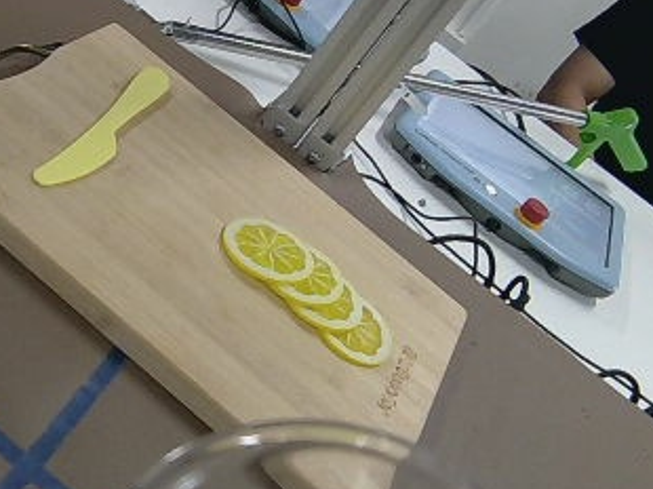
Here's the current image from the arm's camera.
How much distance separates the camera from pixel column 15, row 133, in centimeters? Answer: 54.2 centimeters
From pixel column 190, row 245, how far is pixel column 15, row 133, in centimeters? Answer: 12.0 centimeters
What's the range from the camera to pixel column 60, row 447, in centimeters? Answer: 44.5 centimeters
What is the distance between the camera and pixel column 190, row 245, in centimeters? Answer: 56.9 centimeters
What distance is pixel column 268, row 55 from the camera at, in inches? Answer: 39.5 inches
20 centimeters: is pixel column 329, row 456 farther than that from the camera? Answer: yes
